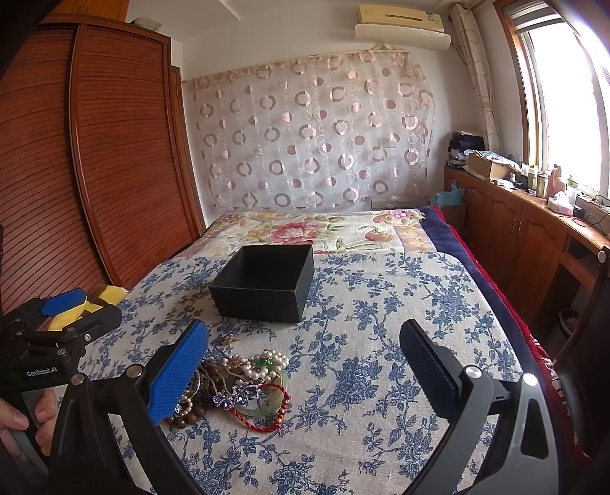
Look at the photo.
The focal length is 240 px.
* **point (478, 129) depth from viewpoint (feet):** 5.0
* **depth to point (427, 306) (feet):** 1.0
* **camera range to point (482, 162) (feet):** 4.0
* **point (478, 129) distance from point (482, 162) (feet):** 2.4
